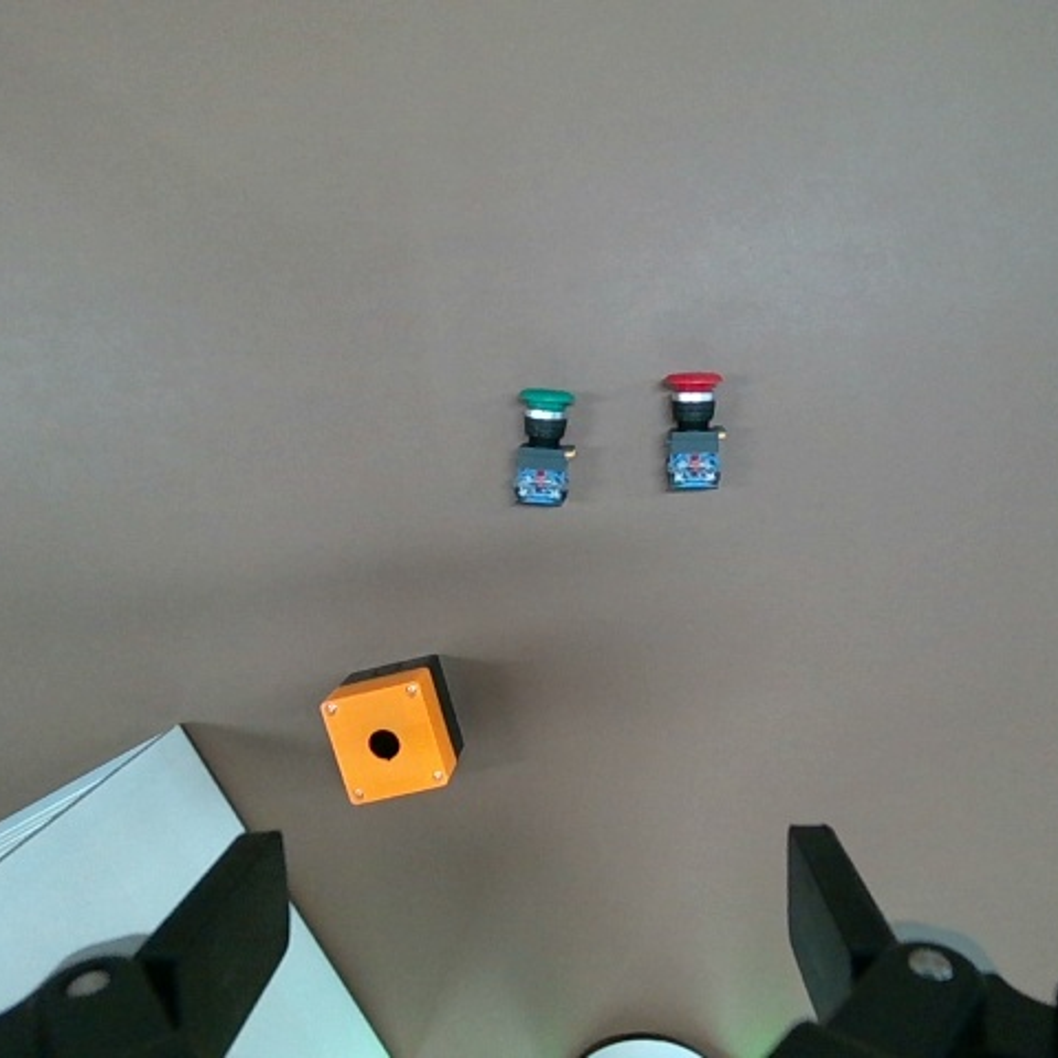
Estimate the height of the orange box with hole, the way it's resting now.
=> about 2.4 inches
